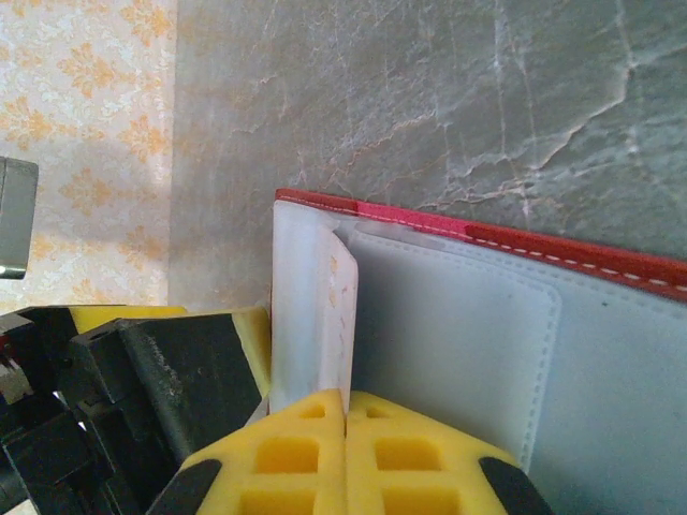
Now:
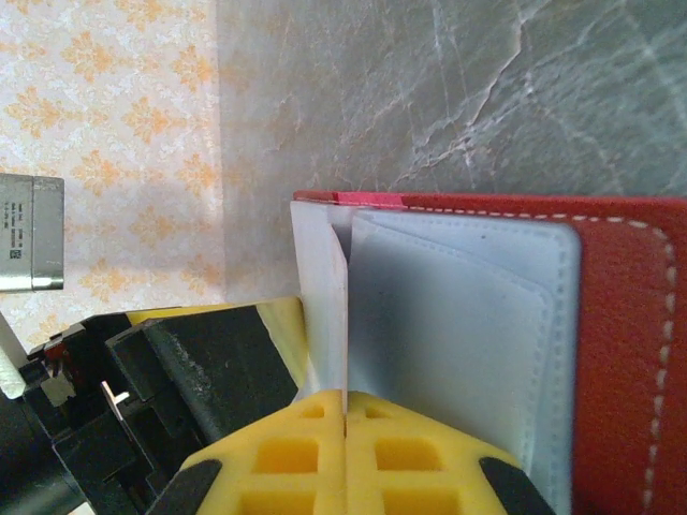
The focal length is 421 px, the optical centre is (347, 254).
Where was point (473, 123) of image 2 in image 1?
[541, 169]
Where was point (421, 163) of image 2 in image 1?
[456, 196]
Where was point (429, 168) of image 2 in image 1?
[468, 205]
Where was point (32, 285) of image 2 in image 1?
out of view
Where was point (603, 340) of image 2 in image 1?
moved
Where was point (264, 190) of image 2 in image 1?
[229, 172]
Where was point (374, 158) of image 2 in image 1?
[387, 173]
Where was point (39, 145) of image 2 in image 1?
out of view
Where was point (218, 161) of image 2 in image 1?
[169, 126]
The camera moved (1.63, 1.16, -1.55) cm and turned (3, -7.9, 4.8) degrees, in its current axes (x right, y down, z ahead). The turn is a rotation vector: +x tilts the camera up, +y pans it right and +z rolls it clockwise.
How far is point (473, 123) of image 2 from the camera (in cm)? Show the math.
In image 1: (541, 169)
Lens distortion: small
With the camera's turn undone = (541, 169) rotated by (-3, 7.9, -4.8) degrees = (606, 167)
Parallax in x = 606 − 473 = 133 px
Pixels from centre = 606 − 347 = 259 px
Depth = (focal length × move right − pixels from centre × move ahead) / parallax = (421 × 1.63 − 259 × (-1.55)) / 133 = (686.23 − (-401.45)) / 133 = 1087.68 / 133 = 8.2 cm
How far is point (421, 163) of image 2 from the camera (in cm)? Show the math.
In image 1: (456, 196)
Lens distortion: small
With the camera's turn undone = (456, 196) rotated by (-3, 7.9, -4.8) degrees = (515, 204)
Parallax in x = 515 − 421 = 94 px
Pixels from centre = 515 − 347 = 168 px
Depth = (focal length × move right − pixels from centre × move ahead) / parallax = (421 × 1.63 − 168 × (-1.55)) / 94 = (686.23 − (-260.4)) / 94 = 946.63 / 94 = 10.1 cm
